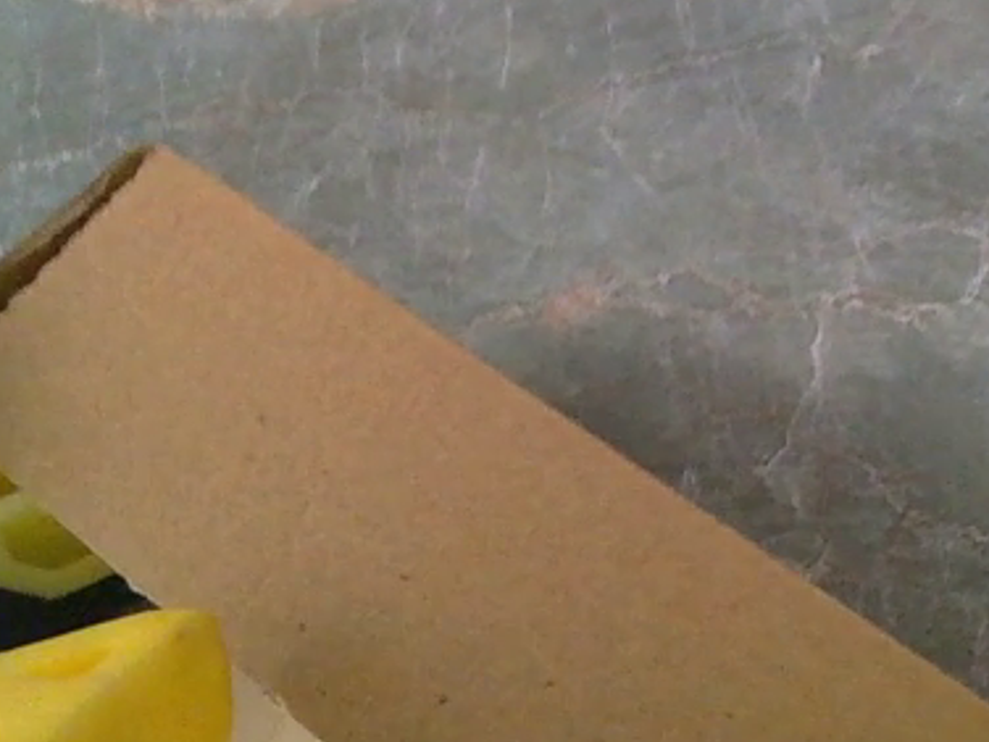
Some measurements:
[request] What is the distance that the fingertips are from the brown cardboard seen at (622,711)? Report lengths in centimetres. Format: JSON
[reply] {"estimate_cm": 0.5}
